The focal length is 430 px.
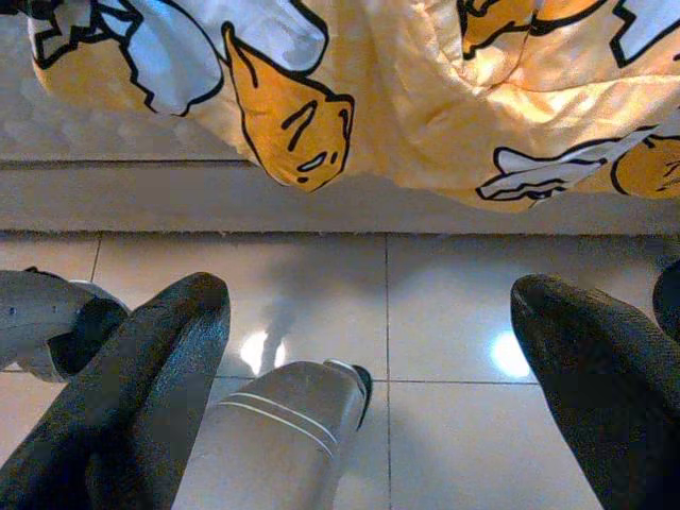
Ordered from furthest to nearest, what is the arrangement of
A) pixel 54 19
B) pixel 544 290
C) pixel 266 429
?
pixel 54 19 > pixel 266 429 > pixel 544 290

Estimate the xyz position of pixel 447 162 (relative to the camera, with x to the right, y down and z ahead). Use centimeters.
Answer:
(10.6, -8.9, 43.2)

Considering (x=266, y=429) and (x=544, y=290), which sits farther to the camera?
(x=266, y=429)

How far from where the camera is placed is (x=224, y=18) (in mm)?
311

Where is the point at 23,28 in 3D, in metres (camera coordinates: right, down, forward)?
(-0.245, -0.171, 0.330)

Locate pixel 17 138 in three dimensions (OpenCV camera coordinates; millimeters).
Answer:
(-364, -125, 478)

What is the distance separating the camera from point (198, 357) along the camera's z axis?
3.10 inches

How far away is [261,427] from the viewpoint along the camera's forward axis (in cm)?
19.0

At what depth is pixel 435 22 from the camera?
0.927ft

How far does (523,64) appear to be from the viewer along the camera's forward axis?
12.99 inches

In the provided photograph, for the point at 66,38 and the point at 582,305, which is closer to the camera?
the point at 582,305

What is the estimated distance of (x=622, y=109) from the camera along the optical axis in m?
0.356

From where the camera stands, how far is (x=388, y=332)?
684 millimetres

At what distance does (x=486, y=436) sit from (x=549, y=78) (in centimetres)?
50.2

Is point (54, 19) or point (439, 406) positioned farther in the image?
point (439, 406)

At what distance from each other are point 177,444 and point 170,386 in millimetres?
12

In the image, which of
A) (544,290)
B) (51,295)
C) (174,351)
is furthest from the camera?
(51,295)

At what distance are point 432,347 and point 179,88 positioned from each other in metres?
0.505

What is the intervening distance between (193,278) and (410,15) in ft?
0.854

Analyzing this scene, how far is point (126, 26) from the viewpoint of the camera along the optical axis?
326 millimetres

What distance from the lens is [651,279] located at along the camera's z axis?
68.0cm

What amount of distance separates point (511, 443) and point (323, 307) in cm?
34.3

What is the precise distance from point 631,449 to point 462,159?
385mm
